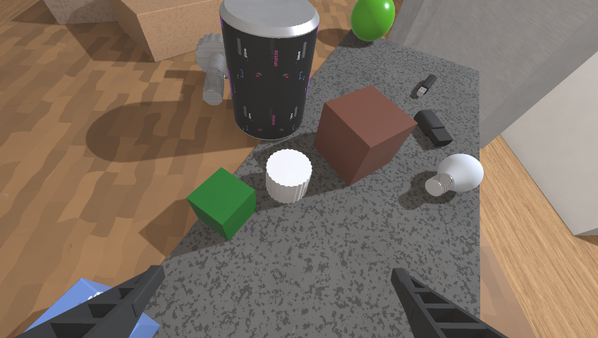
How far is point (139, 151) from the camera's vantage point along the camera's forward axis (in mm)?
219

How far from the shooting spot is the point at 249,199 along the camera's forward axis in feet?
0.56

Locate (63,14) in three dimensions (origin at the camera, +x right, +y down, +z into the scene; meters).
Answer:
(-0.315, -0.207, 0.313)

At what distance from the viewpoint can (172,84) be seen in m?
0.28

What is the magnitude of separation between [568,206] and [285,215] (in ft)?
4.79

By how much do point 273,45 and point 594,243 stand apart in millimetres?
1581

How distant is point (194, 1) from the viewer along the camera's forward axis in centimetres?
28.7

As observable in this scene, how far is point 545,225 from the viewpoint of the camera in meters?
1.02

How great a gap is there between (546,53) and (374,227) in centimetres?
114.5

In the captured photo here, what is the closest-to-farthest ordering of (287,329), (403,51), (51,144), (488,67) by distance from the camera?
1. (287,329)
2. (51,144)
3. (403,51)
4. (488,67)

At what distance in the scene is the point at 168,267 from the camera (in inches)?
6.48

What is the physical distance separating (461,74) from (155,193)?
0.44 m

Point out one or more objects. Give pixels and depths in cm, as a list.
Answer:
- can (269,63): 16.9 cm
- plug (432,128): 26.2 cm
- bolt (216,67): 25.3 cm
- bulb (455,175): 20.7 cm
- cube (223,203): 16.1 cm
- cap (288,175): 18.5 cm

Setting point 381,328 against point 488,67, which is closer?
point 381,328

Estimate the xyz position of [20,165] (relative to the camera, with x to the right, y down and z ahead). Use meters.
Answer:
(-0.235, -0.003, 0.198)

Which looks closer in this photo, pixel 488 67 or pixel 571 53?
pixel 571 53

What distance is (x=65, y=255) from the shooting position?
6.44 inches

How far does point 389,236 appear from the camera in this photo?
197mm
